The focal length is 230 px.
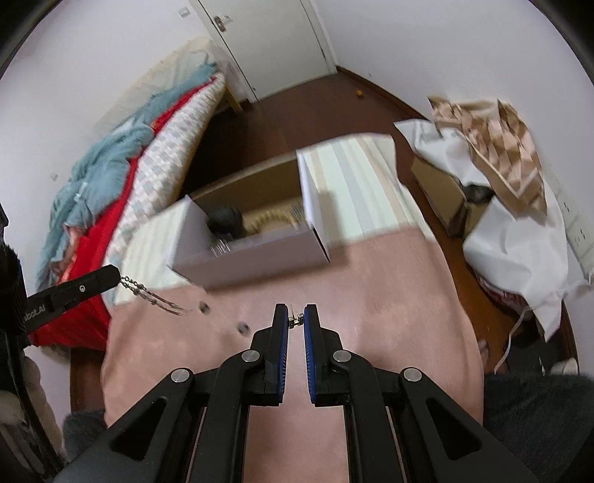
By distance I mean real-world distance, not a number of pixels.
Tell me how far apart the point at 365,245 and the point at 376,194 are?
0.079m

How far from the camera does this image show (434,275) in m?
0.206

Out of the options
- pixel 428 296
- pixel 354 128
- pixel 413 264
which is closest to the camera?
pixel 428 296

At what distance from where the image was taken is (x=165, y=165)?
2.114 feet

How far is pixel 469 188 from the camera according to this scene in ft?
1.623

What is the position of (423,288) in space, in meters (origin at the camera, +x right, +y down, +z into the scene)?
(0.129, 0.036, 0.204)

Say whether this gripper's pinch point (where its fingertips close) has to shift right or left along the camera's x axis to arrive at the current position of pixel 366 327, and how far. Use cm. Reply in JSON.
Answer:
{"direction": "right", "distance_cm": 6.8}

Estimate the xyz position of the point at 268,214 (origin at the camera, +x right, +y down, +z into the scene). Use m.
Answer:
(-0.038, -0.055, 0.326)

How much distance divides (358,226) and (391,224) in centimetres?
4.0

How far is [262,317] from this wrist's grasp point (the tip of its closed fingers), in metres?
0.134

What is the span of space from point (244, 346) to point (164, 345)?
14.4 centimetres

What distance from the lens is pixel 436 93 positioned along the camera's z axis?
26.34 inches

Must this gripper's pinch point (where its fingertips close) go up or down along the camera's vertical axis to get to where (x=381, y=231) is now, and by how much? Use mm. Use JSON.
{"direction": "up", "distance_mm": 61}

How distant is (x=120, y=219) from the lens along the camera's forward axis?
1.647ft

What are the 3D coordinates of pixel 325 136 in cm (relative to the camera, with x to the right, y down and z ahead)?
(16.9, -65.4, 116.5)

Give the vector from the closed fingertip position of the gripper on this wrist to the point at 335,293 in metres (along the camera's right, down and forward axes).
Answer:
(0.041, 0.007, 0.108)

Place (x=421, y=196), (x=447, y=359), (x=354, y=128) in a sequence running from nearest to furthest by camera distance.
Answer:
(x=447, y=359)
(x=421, y=196)
(x=354, y=128)

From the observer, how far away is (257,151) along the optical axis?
1326 millimetres

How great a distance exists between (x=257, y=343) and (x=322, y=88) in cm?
209.9

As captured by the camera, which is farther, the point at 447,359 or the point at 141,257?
the point at 141,257

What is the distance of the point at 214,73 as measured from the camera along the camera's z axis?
137.7 centimetres

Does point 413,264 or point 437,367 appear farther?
point 413,264

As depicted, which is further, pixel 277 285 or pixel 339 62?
pixel 339 62

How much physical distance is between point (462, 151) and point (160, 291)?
86.1 centimetres

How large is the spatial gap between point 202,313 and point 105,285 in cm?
16.1

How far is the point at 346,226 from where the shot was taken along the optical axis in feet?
0.899

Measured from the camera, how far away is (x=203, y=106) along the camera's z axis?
1022 millimetres
